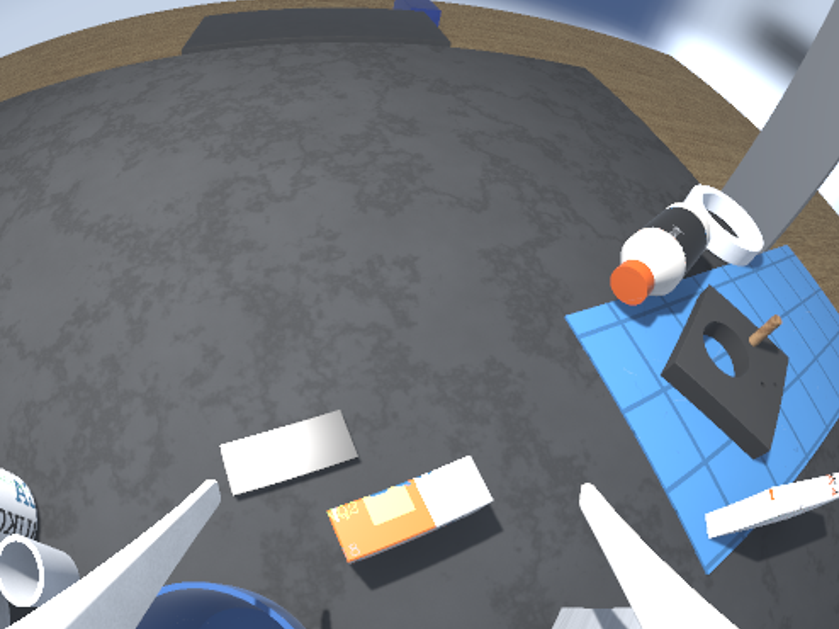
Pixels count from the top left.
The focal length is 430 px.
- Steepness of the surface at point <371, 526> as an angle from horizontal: 0 deg
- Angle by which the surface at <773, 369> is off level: 0 deg
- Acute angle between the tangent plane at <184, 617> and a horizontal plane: 75 deg
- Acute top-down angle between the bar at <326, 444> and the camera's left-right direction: 24 deg
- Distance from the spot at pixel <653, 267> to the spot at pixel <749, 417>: 130 mm
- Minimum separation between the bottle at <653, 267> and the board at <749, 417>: 22 mm
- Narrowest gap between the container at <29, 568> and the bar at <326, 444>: 104 mm
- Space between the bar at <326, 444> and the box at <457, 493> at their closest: 25 mm
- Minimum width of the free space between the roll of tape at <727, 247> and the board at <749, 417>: 87 mm
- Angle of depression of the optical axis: 54 deg
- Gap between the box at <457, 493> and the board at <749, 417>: 163 mm
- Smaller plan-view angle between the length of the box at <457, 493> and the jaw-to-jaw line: 25 deg
